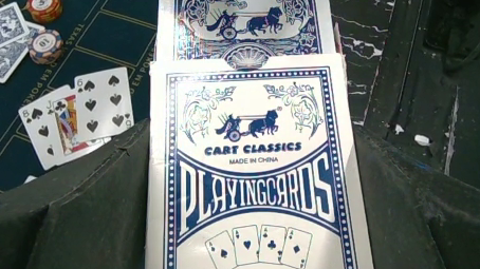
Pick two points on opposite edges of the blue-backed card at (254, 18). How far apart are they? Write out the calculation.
Physical span ~ 6.3 cm
Edges: (158, 19), (330, 18)
Span in pixels = sqrt((330 - 158)**2 + (19 - 18)**2) = 172 px
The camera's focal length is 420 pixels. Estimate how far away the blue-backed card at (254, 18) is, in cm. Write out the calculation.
Depth = focal length * physical span / span in pixels = 420 * 6.3 / 172 = 15.4 cm
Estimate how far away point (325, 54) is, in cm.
14.5
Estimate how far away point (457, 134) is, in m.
0.482
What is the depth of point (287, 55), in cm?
14.5
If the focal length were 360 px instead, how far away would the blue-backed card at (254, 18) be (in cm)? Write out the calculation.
Depth = focal length * physical span / span in pixels = 360 * 6.3 / 172 = 13.2 cm
